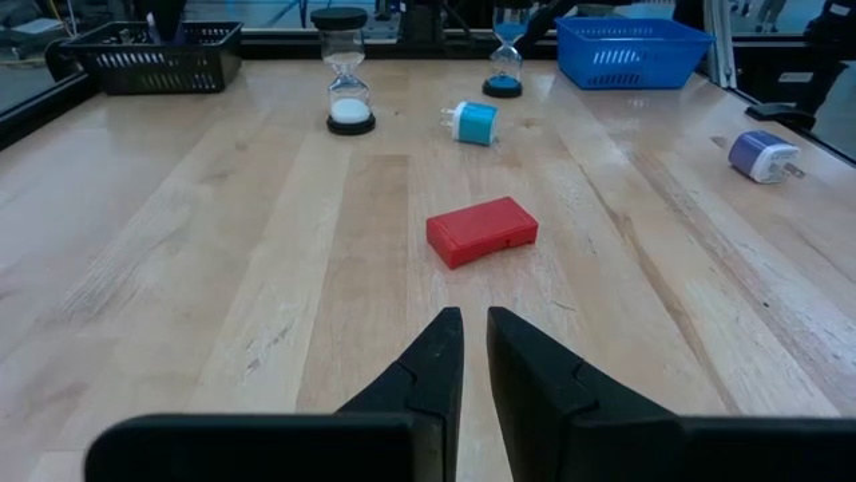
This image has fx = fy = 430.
What left-right shift would put the TCP in line with the red block at 482,232?
Right by 0.8 inches.

Looking at this frame, how far are the fingertips from the white-sand hourglass at 349,72?
Roughly 13.2 inches.

Please estimate the fingertips' distance from the blue-and-white adapter at 471,123.
Roughly 11.4 inches.

How far ahead along the tool axis is the red block at 482,232 from the TCP?
Roughly 5.8 inches.

